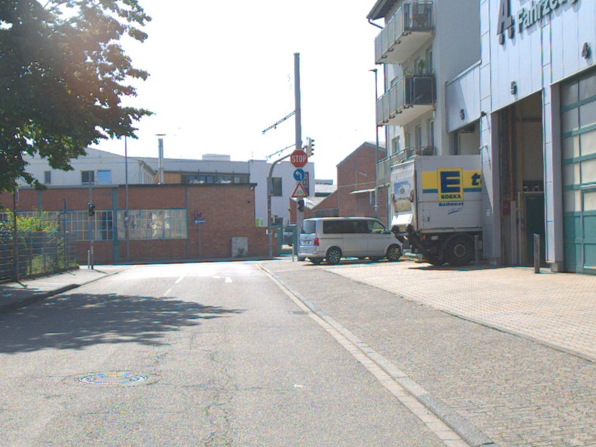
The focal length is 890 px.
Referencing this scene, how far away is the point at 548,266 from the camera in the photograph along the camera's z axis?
1043 inches

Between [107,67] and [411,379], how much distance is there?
53.9 ft

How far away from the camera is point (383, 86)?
45.8m

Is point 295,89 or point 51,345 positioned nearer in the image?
point 51,345

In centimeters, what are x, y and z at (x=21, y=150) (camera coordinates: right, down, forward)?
(-791, -200, 2514)

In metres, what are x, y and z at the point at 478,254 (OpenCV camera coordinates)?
(5.97, 0.98, 29.84)

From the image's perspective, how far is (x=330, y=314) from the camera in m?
16.8

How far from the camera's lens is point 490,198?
97.4ft

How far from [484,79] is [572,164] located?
7.26 meters

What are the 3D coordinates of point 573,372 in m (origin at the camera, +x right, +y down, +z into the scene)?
(2.69, 1.39, 8.84)

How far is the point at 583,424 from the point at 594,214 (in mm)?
16246

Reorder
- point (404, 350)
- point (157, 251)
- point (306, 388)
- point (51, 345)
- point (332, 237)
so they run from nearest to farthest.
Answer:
point (306, 388) < point (404, 350) < point (51, 345) < point (332, 237) < point (157, 251)

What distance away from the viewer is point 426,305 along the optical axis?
17.1 meters

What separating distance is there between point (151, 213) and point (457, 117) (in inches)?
1312

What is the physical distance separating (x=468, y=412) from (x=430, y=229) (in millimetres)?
23228

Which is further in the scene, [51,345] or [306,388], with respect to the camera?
[51,345]

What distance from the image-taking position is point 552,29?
78.5 ft

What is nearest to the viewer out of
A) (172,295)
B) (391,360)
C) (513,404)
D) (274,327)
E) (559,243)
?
(513,404)

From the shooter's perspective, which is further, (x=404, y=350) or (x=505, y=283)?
(x=505, y=283)

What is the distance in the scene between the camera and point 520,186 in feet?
99.3

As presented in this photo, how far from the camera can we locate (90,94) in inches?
878

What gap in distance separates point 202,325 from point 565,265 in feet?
41.5

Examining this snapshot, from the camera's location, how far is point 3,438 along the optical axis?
669 centimetres
